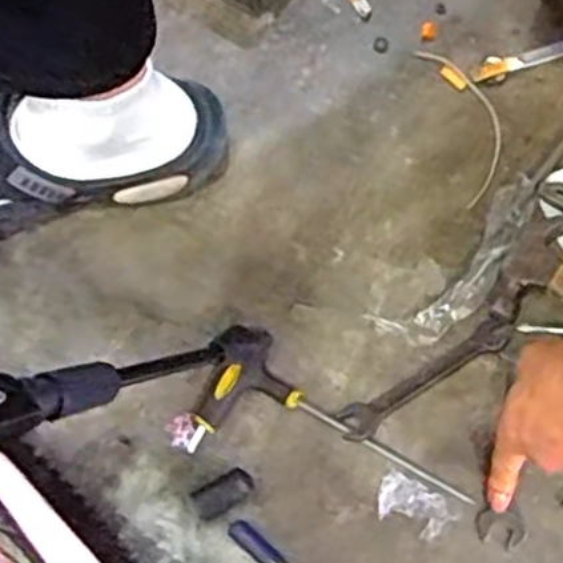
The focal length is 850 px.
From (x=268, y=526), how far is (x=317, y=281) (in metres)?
0.189

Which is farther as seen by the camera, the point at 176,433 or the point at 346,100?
the point at 346,100

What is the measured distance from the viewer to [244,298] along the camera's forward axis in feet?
2.162

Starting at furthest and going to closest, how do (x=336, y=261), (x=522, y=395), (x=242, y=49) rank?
(x=242, y=49)
(x=336, y=261)
(x=522, y=395)

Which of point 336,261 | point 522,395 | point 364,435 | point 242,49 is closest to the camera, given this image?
point 522,395

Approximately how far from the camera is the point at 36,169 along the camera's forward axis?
617 millimetres

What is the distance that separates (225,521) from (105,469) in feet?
0.318

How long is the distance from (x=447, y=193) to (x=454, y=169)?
22mm

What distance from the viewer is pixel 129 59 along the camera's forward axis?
53.3 cm

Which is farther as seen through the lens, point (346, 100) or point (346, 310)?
point (346, 100)

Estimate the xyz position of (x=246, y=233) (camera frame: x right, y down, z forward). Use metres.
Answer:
(-0.026, -0.037, 0.681)

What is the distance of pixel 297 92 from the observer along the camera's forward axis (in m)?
0.723

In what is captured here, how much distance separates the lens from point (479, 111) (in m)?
0.700

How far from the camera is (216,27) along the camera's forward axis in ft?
2.459

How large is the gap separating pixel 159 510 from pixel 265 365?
130 millimetres

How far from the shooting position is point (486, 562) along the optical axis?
0.584m

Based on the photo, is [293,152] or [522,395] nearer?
[522,395]

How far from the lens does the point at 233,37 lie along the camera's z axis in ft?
2.438

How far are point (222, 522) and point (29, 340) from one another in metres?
0.204

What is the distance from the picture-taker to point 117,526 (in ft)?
2.008

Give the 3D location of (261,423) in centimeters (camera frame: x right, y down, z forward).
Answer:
(-1.4, 10.7, 63.1)

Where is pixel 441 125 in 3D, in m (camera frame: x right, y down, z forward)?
(0.133, -0.129, 0.701)

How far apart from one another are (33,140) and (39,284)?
121mm
